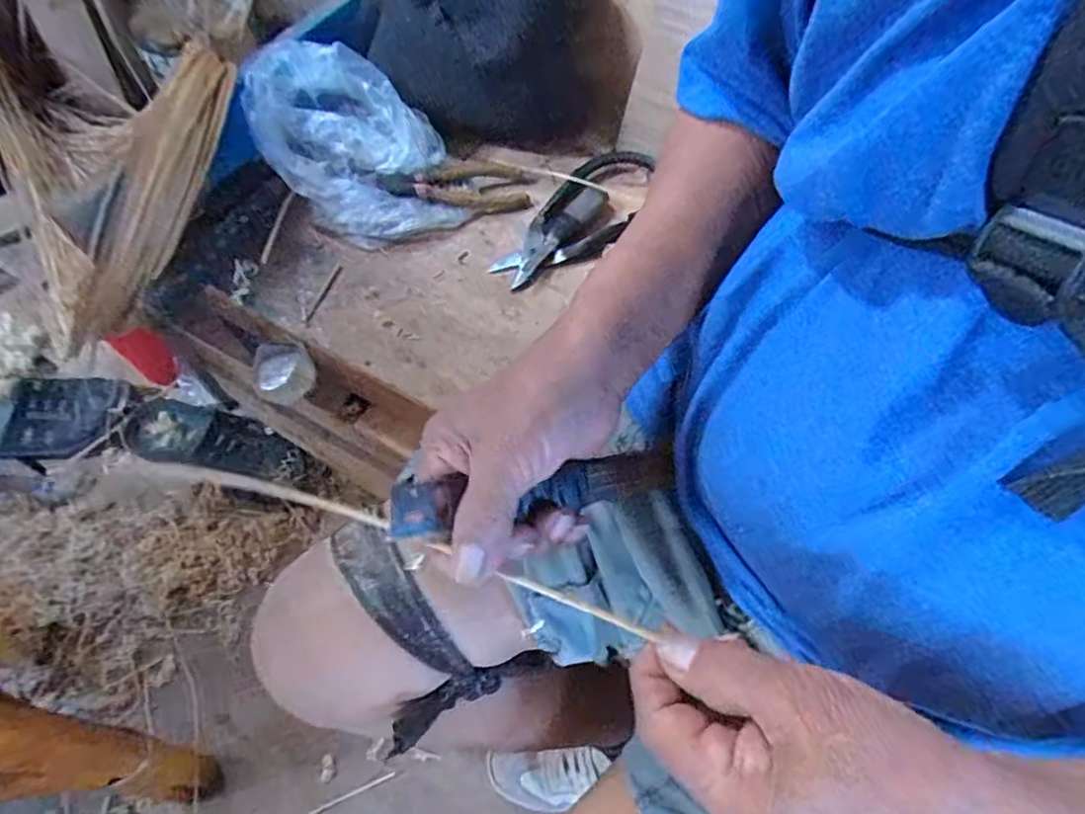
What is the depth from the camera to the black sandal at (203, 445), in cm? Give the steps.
Edges: (122, 426), (306, 457)
Actual size across the line of sight ≈ 23.3 cm
Size in the image = sqrt((306 - 122)^2 + (457 - 426)^2) = 187 px
Focal length ≈ 610 px
Distance from the camera = focal length * actual size / size in the image = 610 * 23.3 / 187 = 76.0 cm
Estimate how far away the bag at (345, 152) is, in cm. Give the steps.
Edges: (272, 42), (429, 234)
Actual size across the line of sight ≈ 23.9 cm
Size in the image = sqrt((429 - 272)^2 + (234 - 42)^2) = 248 px
Distance from the camera = focal length * actual size / size in the image = 610 * 23.9 / 248 = 58.8 cm
